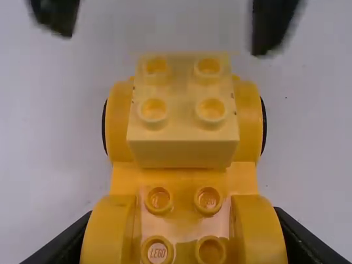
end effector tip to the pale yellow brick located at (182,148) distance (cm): 3.5
